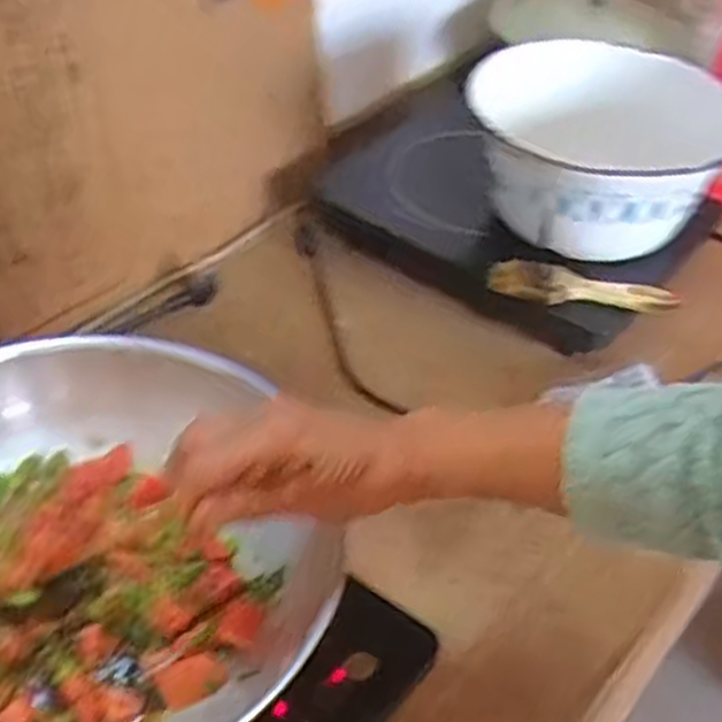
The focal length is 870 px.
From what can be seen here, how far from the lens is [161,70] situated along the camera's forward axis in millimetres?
831

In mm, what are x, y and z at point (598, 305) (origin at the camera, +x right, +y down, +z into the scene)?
(220, -49, 813)

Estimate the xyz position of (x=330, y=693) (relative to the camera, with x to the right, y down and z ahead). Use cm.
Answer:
(-1.9, 20.6, 51.7)

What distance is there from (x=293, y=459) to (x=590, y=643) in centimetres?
30.4

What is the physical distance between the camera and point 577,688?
22.65 inches

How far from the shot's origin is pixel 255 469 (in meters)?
0.43

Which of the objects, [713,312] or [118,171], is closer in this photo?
[118,171]

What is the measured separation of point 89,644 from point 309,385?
15.07 inches

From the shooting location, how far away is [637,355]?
0.82 metres

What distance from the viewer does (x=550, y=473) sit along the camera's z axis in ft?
1.47

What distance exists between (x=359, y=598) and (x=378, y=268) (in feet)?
1.56

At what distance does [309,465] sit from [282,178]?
594 millimetres

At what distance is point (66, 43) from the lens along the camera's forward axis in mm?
731

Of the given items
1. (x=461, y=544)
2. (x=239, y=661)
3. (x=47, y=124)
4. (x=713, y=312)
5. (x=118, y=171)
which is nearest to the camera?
(x=239, y=661)

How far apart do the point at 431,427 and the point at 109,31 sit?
0.48 m

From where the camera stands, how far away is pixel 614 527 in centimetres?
45.0

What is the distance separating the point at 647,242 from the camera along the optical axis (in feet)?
2.75

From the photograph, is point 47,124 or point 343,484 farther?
point 47,124

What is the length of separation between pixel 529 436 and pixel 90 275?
0.54 m

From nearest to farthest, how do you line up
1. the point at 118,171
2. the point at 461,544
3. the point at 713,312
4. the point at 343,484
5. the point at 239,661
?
the point at 343,484
the point at 239,661
the point at 461,544
the point at 118,171
the point at 713,312

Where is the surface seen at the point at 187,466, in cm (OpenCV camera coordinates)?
(-8.6, 5.4, 44.2)

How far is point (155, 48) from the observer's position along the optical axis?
0.81 meters

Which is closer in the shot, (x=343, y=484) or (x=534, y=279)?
(x=343, y=484)
